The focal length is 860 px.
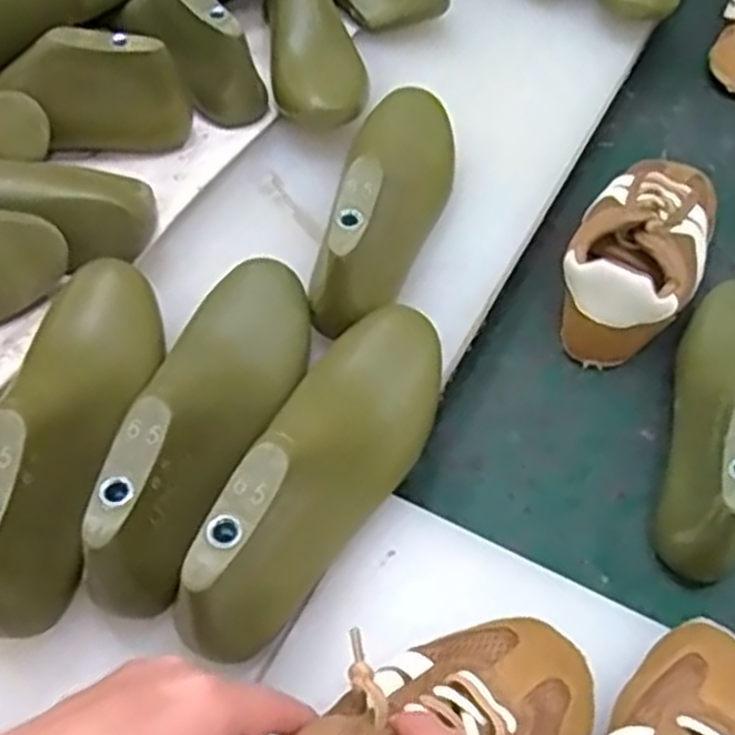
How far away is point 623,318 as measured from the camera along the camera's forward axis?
1.966ft

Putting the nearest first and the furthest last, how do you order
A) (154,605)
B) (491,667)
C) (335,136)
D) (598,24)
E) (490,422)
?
1. (491,667)
2. (154,605)
3. (490,422)
4. (335,136)
5. (598,24)

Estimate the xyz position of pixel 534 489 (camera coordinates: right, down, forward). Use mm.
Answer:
(110, 80, 567)

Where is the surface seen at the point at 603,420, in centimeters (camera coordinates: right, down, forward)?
(16.5, 3.7, 60.1)

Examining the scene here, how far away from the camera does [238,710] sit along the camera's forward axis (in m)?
0.299

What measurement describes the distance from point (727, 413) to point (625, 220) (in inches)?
7.50

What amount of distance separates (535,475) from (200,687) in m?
0.326

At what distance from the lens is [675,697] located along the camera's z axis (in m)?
0.400

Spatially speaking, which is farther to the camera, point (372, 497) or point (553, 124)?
point (553, 124)

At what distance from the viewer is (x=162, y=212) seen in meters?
0.643

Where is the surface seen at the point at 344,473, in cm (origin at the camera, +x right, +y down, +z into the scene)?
(-1.2, 5.6, 45.5)

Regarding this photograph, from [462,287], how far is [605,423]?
13.8 centimetres

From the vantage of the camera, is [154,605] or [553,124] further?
[553,124]

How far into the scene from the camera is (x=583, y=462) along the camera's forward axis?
580mm

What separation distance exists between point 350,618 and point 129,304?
23.9cm

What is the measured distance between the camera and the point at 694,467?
1.715 feet

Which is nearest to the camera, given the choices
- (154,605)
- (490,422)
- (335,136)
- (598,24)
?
(154,605)

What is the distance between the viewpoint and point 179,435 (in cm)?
44.2

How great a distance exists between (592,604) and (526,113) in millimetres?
431

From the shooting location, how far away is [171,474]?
1.439ft

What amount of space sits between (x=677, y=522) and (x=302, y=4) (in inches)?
19.38

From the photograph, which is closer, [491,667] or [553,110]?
[491,667]

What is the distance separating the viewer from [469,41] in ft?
2.584
